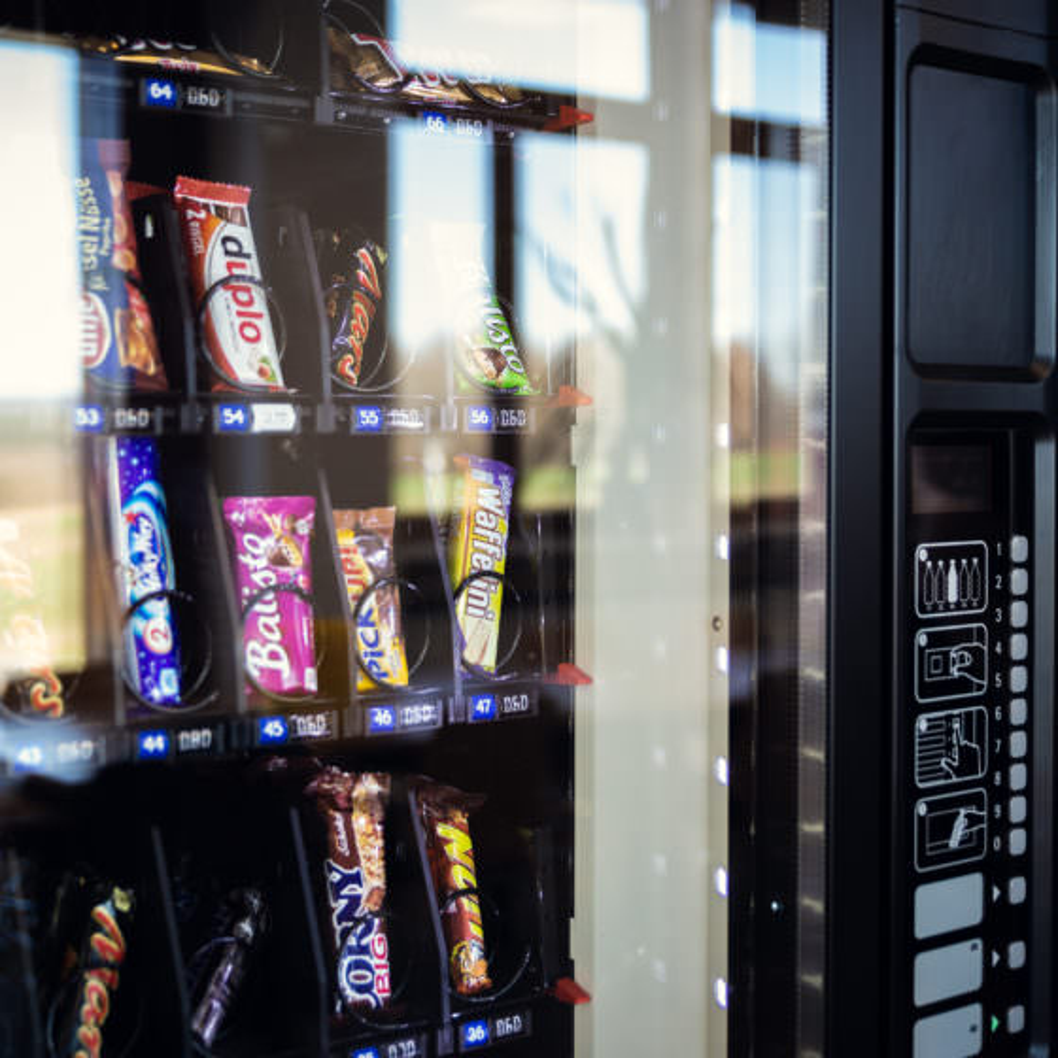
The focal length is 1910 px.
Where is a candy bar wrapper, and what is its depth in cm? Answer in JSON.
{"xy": [142, 567], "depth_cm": 124.5}
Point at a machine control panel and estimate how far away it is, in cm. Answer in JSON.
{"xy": [964, 747], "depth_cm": 126.0}
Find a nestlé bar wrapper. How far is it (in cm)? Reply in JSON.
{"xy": [112, 276], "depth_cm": 120.5}
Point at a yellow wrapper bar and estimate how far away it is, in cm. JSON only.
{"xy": [480, 556], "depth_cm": 136.5}
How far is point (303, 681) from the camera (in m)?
1.282
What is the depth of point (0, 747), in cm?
112.9
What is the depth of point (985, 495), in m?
1.272
